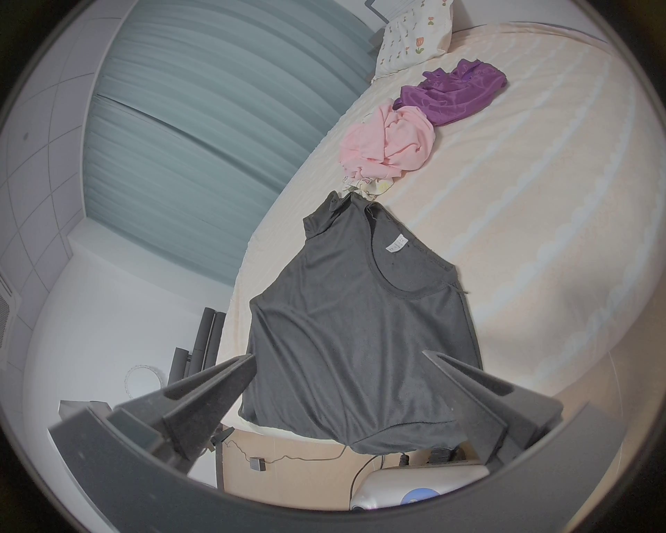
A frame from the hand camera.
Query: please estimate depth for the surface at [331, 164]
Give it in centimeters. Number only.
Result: 65.4
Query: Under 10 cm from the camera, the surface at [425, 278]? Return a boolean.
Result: false
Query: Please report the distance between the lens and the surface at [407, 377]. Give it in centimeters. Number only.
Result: 16.1
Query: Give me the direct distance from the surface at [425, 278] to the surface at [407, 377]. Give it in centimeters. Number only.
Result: 11.2
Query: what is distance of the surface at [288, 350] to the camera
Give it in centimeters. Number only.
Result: 34.9
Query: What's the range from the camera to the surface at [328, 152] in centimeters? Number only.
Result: 77.7
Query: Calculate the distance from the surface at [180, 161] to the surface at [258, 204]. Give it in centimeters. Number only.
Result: 90.9
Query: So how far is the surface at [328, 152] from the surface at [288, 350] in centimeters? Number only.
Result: 84.4
